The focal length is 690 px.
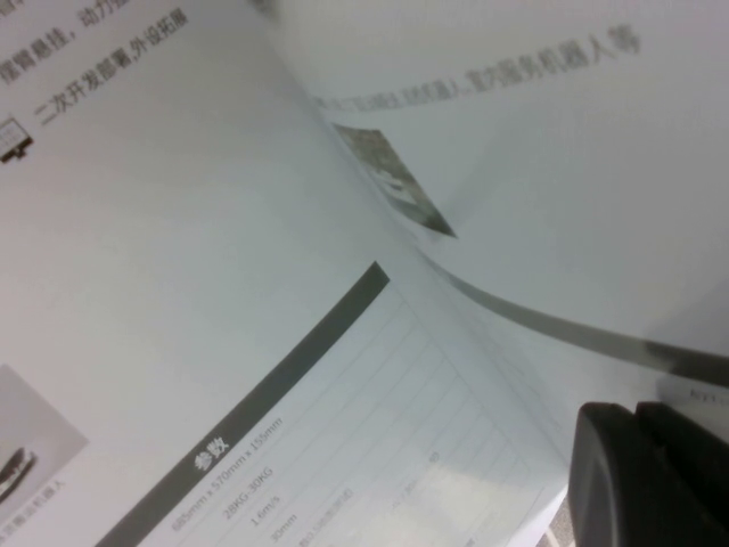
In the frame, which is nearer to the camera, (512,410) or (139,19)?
(139,19)

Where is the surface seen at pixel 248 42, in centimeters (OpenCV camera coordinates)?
(-2.8, -5.9, 17.1)

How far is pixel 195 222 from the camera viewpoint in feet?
0.54

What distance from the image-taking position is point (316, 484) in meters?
0.19

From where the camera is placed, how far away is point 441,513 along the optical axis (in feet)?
0.69

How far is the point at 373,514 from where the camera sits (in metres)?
0.20

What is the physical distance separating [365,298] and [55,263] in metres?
0.08

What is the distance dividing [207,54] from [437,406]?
4.68 inches

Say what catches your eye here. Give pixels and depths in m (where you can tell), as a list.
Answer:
- book (171, 284): 0.164 m
- page (548, 147)

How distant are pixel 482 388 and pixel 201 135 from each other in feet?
0.38

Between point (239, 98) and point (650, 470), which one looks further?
point (239, 98)

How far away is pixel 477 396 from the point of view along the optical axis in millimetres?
218

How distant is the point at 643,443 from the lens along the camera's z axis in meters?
0.09

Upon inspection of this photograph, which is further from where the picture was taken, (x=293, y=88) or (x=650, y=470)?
(x=293, y=88)

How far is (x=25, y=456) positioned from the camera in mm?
149

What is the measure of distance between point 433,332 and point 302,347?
44mm

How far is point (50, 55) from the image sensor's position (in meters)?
0.15

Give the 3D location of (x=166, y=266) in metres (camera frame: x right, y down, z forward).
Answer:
(-0.046, -0.004, 0.163)
